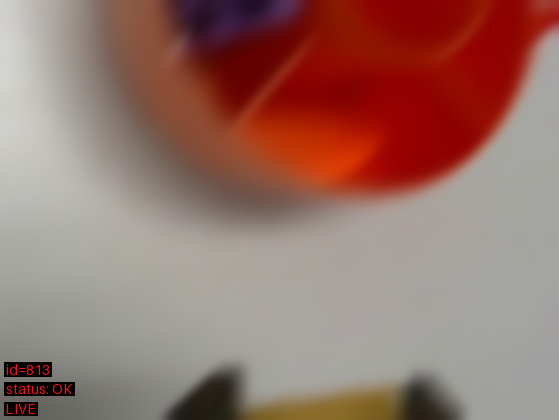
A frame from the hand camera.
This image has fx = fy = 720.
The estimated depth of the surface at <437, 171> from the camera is 26.7 centimetres.
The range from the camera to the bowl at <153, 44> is 23.5 centimetres.
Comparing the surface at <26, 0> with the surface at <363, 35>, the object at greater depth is the surface at <26, 0>.
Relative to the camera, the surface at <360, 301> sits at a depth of 36.0 centimetres.
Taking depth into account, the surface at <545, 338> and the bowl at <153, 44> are 29.4 centimetres apart.
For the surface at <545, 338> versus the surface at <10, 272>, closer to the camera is the surface at <10, 272>.
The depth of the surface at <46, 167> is 29.9 centimetres.
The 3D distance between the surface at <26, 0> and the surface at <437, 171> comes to 16.9 centimetres.
